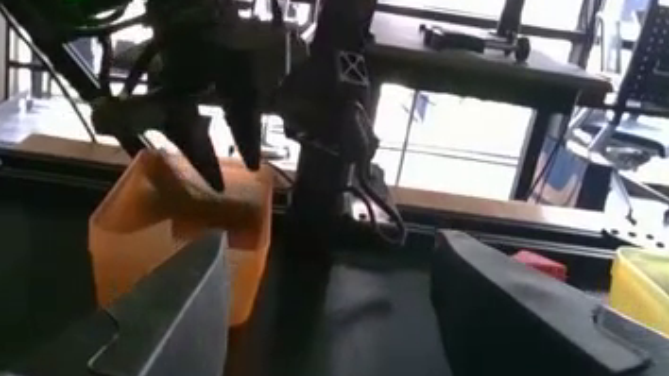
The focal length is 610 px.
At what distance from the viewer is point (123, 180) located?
0.491 meters

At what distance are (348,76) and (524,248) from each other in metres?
0.253

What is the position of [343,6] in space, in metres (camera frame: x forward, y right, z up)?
(0.540, 0.007, 0.161)

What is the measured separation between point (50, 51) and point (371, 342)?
379 millimetres

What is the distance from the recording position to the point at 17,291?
43.7cm

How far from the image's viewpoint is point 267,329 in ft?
1.496

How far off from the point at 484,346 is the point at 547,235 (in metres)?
0.634

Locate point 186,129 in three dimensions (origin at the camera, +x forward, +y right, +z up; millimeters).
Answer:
(442, -109, 43)

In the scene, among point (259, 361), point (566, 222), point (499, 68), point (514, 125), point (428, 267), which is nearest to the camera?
point (259, 361)

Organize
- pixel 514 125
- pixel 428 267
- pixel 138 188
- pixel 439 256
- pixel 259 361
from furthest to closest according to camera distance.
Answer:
pixel 514 125, pixel 428 267, pixel 138 188, pixel 259 361, pixel 439 256

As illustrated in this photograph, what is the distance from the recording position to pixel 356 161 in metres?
0.593

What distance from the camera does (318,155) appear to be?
0.582 m

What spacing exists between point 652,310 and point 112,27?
0.448 m

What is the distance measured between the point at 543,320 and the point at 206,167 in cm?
42.7

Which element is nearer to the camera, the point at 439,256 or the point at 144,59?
the point at 439,256

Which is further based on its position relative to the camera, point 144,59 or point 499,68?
point 499,68

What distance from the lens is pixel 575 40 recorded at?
11.592ft

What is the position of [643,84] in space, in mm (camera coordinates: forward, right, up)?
(2192, 1054, 361)

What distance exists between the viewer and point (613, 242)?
700 mm

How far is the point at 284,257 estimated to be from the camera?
561mm

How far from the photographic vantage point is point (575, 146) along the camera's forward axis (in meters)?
2.937

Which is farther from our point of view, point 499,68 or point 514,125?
point 514,125

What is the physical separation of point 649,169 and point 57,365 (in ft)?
12.630
